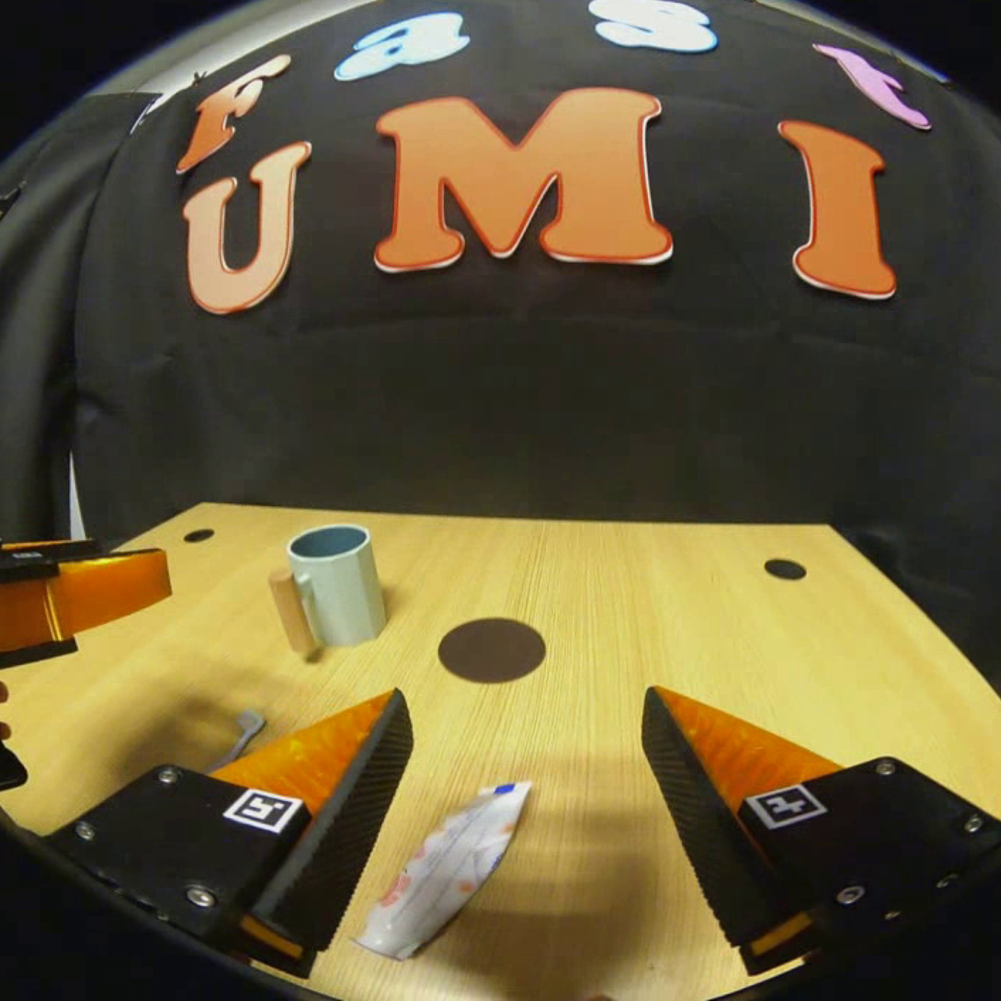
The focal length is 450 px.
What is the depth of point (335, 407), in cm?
57.4
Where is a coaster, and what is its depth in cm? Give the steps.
Position in the image: (491, 650)
Edge pixels: (438, 650), (545, 650)
Size in pixels = 545 - 438 = 107 px
Actual size ≈ 8.3 cm
Distance from the camera = focal length * actual size / size in pixels = 450 * 8.3 / 107 = 34.9 cm
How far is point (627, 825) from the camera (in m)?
0.177
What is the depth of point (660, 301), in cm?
44.0
